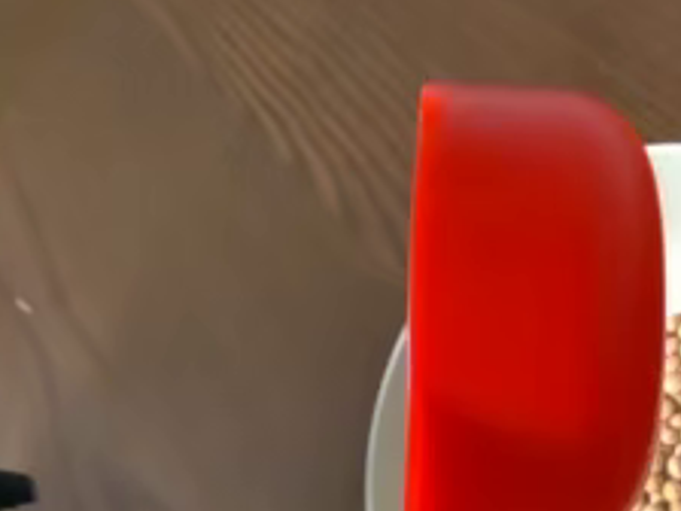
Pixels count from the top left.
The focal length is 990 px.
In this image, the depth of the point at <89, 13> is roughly 34 in.
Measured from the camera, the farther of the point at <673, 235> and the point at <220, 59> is the point at <220, 59>.
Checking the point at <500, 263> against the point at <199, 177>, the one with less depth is the point at <500, 263>.
